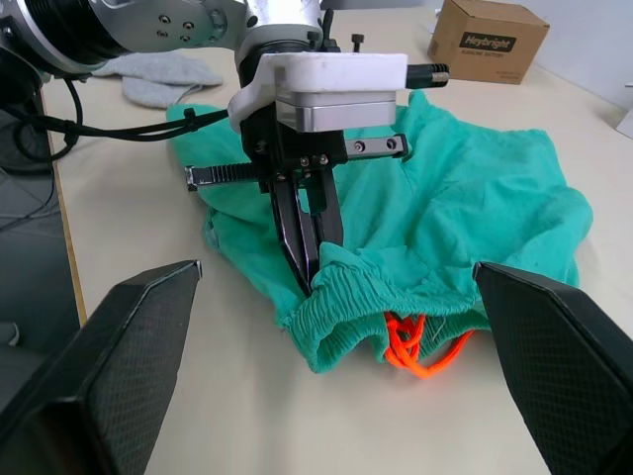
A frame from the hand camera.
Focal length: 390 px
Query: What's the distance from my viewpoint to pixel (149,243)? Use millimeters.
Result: 283mm
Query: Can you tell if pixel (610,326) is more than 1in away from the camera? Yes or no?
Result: yes
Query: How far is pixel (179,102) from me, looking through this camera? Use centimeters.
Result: 42.4cm
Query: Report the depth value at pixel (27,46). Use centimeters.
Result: 22.5cm
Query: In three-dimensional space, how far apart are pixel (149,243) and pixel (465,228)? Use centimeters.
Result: 22.8cm
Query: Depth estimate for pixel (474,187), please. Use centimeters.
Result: 30.7cm
